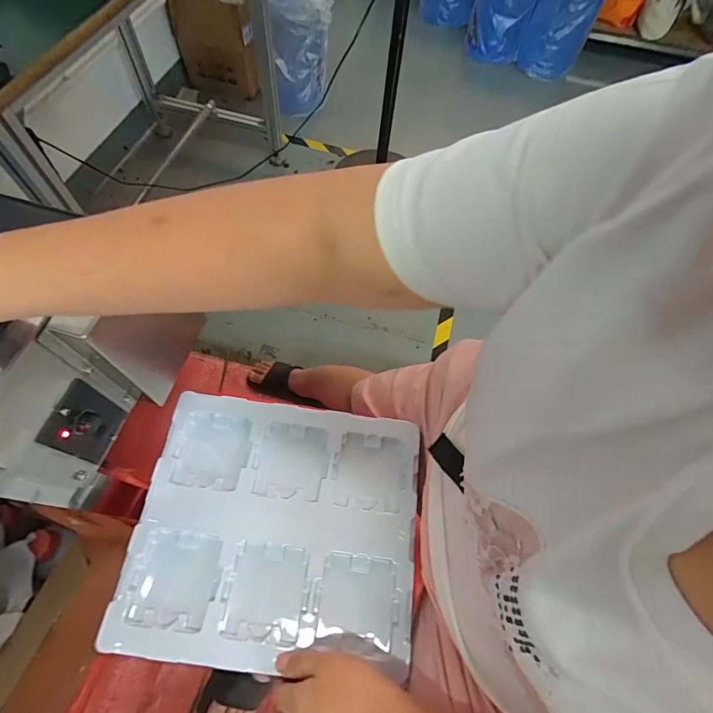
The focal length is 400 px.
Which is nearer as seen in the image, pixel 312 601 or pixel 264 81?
pixel 312 601

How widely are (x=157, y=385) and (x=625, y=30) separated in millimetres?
2529

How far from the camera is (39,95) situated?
3.623ft

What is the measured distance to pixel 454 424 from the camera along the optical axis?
414 millimetres

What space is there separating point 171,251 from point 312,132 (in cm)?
167.2

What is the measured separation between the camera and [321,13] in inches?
52.53

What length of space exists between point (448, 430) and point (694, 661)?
0.883 ft

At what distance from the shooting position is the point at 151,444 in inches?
37.10

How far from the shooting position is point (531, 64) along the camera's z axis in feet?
6.04

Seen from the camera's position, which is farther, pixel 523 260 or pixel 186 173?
pixel 186 173

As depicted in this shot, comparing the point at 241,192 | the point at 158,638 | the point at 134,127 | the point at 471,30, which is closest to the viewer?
the point at 241,192

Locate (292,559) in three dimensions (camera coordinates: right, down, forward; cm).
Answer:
(-7.3, 23.1, 46.4)

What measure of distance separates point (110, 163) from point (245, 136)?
19.68 inches

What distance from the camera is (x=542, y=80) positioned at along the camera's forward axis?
1.91m

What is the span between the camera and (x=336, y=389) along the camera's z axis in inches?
33.00

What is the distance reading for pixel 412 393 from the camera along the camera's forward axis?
0.58 m

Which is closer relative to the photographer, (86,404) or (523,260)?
(523,260)

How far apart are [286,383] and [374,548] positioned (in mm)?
652

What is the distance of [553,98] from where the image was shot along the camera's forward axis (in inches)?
80.14

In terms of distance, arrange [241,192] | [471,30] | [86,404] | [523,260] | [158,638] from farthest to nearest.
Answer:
1. [471,30]
2. [158,638]
3. [86,404]
4. [241,192]
5. [523,260]

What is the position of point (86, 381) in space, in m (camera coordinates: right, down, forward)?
(-0.247, 0.022, 0.363)

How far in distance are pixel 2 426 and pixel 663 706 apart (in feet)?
1.40

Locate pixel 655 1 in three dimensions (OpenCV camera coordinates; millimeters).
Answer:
(1326, -1578, 1728)
